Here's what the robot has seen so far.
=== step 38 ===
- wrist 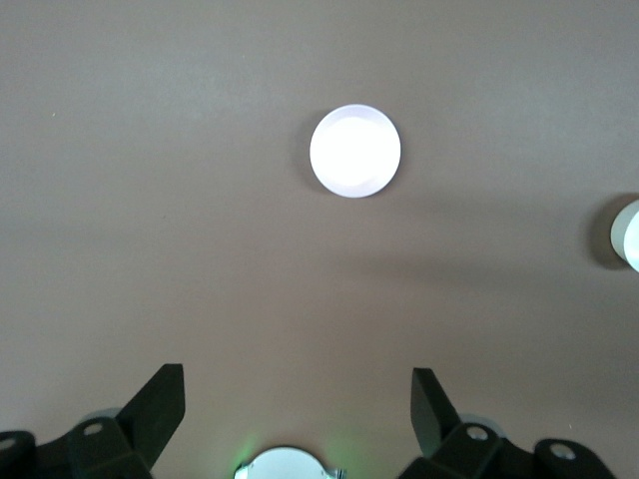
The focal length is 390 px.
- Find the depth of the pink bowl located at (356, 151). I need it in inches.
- approximately 21.5 inches
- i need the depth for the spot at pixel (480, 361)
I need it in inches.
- approximately 25.0 inches
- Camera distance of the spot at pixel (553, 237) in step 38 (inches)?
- approximately 22.8 inches
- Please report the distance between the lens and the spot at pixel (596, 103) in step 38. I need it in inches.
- approximately 20.8 inches
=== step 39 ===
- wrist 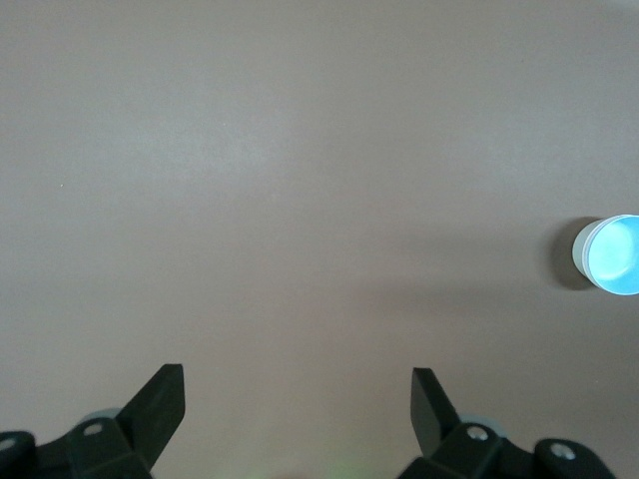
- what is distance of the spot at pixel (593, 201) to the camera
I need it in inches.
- approximately 23.9 inches
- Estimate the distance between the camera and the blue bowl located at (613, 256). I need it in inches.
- approximately 23.3 inches
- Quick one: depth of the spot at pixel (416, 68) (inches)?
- approximately 23.1 inches
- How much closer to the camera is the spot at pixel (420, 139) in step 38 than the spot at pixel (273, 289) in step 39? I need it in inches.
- 3.7 inches
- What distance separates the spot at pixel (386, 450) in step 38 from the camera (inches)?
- approximately 27.2 inches
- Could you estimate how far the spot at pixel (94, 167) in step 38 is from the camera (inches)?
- approximately 22.5 inches
